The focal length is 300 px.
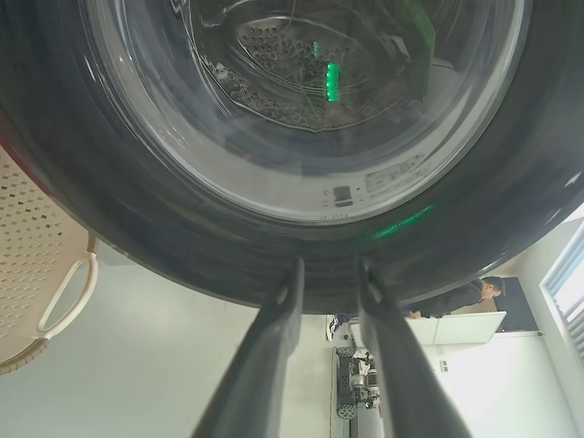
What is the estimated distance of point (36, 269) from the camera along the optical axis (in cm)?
35.2

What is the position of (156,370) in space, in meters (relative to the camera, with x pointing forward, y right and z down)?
(0.717, -0.310, 0.352)

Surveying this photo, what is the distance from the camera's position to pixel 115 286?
635 mm

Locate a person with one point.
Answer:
(468, 295)

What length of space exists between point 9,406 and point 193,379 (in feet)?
1.606

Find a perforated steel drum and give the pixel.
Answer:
(297, 61)

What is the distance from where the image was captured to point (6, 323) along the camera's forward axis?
12.43 inches

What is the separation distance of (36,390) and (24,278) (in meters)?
0.221

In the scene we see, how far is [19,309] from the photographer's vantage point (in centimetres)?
32.6

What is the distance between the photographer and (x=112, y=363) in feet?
1.960

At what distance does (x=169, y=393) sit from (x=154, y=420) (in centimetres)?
7.0

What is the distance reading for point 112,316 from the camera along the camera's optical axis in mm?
616

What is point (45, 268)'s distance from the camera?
13.91 inches

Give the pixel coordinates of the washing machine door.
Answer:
(114,201)

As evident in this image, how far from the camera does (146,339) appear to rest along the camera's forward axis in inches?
27.56

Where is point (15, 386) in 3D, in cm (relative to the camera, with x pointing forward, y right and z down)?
(42.3, -37.7, 22.9)

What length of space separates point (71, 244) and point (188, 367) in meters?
0.602

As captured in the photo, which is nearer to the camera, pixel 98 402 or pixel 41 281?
pixel 41 281

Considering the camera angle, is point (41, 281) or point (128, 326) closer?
point (41, 281)
